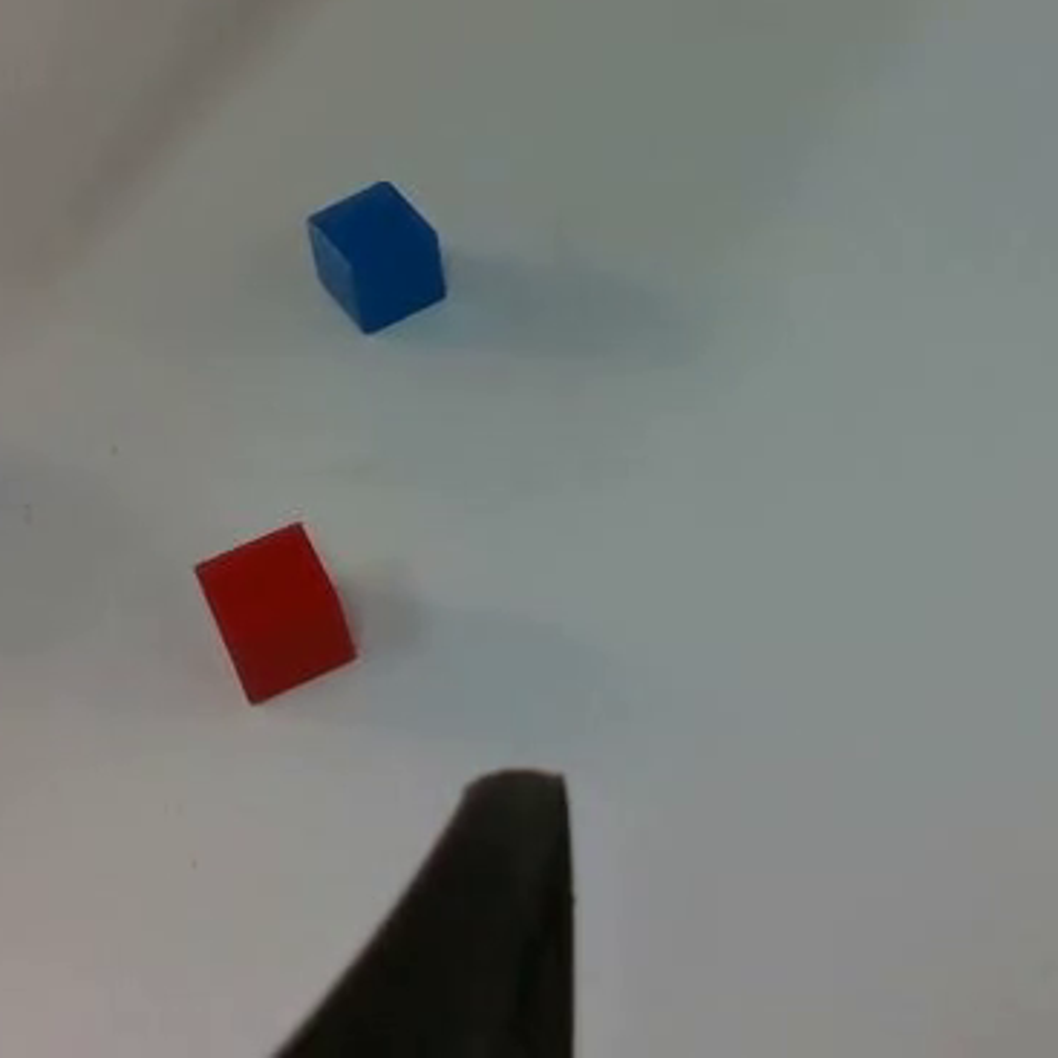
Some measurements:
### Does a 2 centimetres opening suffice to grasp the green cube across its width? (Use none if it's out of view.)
none

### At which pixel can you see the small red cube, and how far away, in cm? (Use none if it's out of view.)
(278, 609), 44 centimetres

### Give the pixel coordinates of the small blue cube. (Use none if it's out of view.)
(376, 252)

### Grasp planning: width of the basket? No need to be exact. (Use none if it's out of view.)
none

